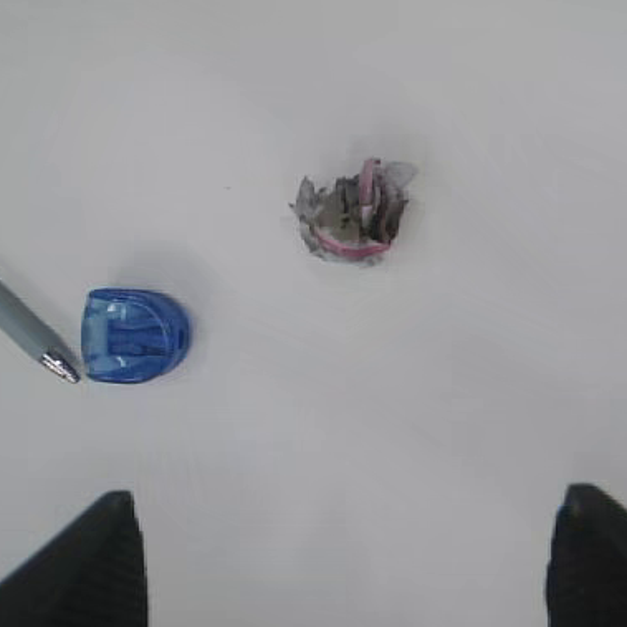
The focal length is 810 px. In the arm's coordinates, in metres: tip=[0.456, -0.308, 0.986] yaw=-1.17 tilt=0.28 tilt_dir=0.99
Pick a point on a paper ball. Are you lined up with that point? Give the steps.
Paper ball: at (354, 212)
Going straight down, the gripper lands at: (414, 309)
Error right in the image ≈ -0.020 m
Error up in the image ≈ 0.038 m
Image right, in the arm's axes = (cos(yaw), sin(yaw)) = (cos(-1.17), sin(-1.17)) = (0.390, -0.921)
Image up, in the arm's axes = (-sin(yaw), cos(yaw)) = (0.921, 0.390)
Move = error right × image right + error up × image up = -0.020 × (0.390, -0.921) + 0.038 × (0.921, 0.390) = (0.027, 0.033) m
New position = tip + move = (0.456, -0.308) + (0.027, 0.033) = (0.483, -0.275) m
Length of the move = √(0.027² + 0.033²) = 0.043 m
Lined up (within 0.02 m)? 0.043 ≥ 0.02, so no
